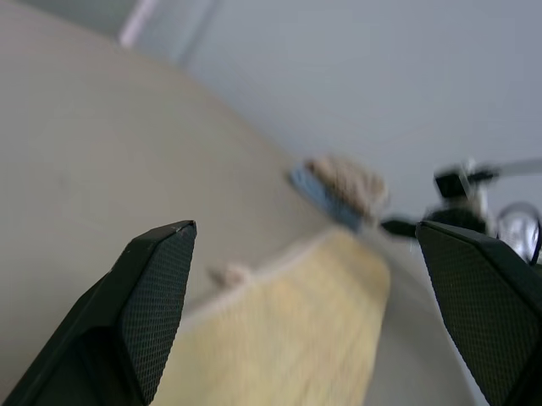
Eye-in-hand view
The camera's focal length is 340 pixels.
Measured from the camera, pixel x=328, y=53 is 79.6 cm away.
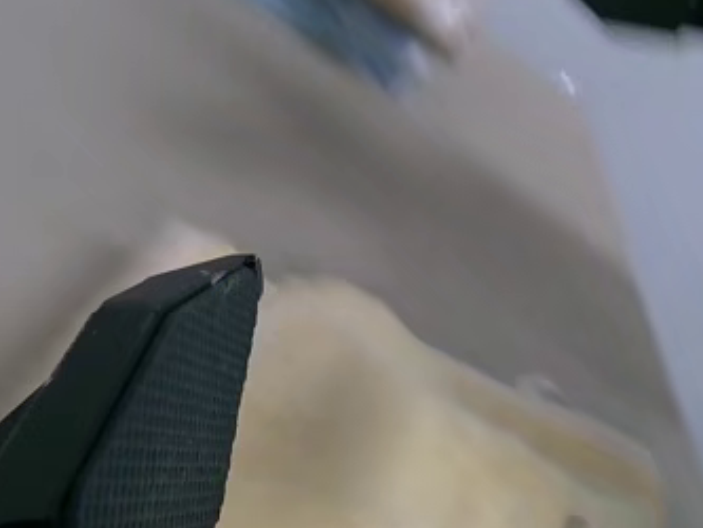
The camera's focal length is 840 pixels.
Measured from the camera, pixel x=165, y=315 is 7.9 cm away.
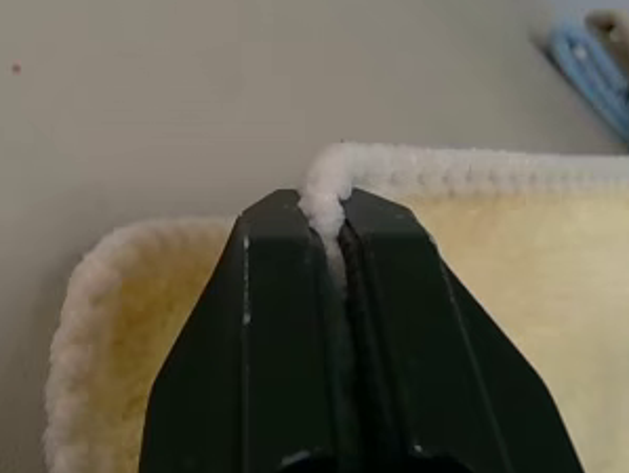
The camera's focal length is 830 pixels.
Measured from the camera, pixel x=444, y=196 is 12.7 cm away.
